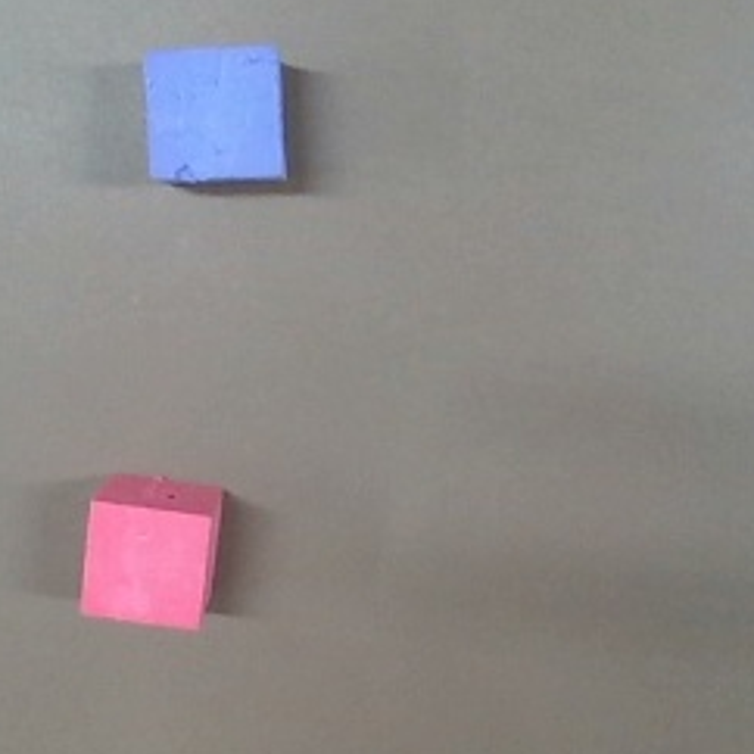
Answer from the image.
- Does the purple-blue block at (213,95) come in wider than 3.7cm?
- yes
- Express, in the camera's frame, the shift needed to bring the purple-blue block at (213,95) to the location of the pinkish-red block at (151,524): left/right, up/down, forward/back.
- left 3.4cm, then down 20.0cm, then forward 3.6cm
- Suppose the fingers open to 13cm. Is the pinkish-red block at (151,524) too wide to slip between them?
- no
